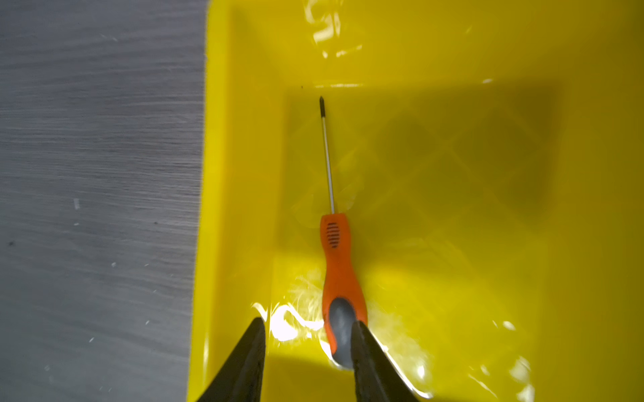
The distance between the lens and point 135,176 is 186 millimeters.
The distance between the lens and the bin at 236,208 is 101 millimeters.
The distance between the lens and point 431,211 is 134 millimeters.
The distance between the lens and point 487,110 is 126 millimeters.
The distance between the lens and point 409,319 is 139 millimeters.
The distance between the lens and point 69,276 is 209 millimeters.
